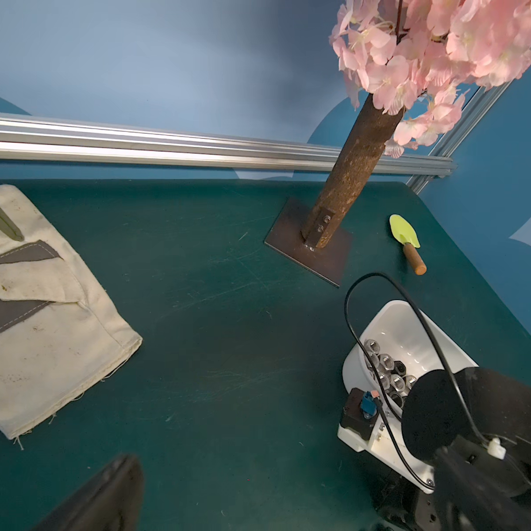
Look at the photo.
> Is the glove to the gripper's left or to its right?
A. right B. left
B.
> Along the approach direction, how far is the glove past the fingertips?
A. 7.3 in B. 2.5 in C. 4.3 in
A.
